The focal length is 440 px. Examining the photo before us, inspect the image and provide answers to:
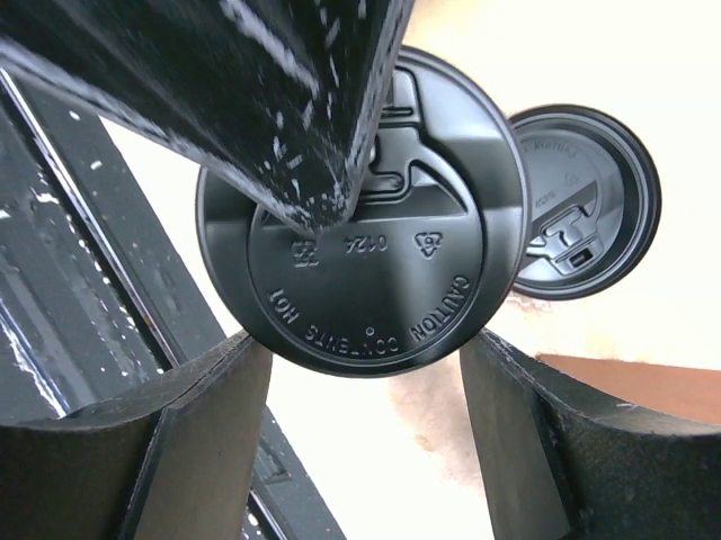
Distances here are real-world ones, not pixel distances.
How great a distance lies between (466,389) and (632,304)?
5.72 inches

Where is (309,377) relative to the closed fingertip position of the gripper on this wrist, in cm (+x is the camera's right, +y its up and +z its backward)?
(-3.2, -3.8, -9.7)

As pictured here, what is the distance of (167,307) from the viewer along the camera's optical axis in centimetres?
24.5

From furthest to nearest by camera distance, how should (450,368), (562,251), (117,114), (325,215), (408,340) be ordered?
(450,368) > (562,251) > (408,340) > (325,215) > (117,114)

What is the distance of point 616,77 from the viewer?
216 millimetres

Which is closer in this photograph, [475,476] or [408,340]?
[408,340]

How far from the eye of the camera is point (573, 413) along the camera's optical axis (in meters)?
0.071

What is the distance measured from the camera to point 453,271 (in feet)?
0.373

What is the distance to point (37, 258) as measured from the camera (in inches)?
9.35

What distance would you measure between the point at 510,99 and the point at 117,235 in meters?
0.219

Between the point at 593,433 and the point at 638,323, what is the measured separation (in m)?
0.206

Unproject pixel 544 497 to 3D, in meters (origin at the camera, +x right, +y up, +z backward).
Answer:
(0.031, -0.039, -0.077)

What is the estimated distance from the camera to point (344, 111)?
76mm

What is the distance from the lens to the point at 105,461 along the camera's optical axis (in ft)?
0.181

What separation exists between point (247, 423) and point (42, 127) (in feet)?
0.713

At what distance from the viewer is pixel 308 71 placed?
0.069 m

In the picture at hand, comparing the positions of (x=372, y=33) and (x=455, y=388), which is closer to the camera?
(x=372, y=33)

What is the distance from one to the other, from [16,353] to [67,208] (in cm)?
8.6

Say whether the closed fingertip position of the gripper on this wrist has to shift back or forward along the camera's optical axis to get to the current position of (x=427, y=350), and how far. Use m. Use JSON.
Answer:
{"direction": "back", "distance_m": 0.027}

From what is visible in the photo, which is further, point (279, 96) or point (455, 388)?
point (455, 388)

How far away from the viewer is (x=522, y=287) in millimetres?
215

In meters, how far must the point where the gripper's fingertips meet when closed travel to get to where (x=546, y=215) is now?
0.124

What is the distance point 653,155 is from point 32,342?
0.346 metres

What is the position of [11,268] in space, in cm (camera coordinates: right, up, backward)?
(-19.5, 0.5, -23.8)

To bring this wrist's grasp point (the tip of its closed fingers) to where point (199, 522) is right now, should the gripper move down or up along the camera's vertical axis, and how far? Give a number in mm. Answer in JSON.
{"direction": "down", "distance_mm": 30}

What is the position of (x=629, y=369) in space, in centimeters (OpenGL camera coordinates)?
(13.4, -4.8, -22.6)

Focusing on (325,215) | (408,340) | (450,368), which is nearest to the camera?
(325,215)
